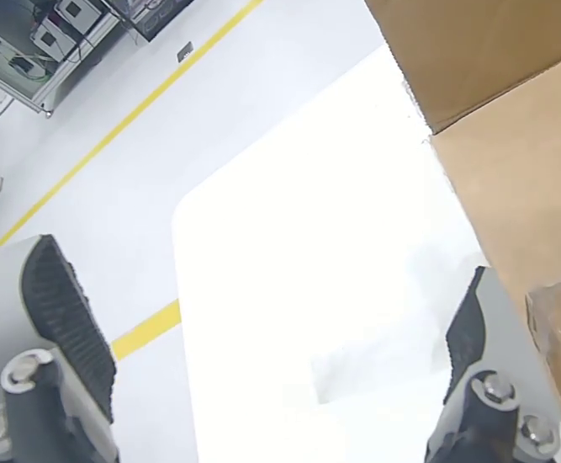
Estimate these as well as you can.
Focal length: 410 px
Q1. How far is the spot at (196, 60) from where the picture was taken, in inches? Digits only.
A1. 87.8

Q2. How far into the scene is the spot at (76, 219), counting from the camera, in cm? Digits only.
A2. 224.5

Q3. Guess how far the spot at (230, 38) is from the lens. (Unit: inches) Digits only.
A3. 83.6

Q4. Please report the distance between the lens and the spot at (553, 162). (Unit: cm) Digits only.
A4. 21.7

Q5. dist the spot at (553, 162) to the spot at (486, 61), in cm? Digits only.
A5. 7.3

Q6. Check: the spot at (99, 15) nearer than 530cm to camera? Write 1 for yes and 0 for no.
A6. 1

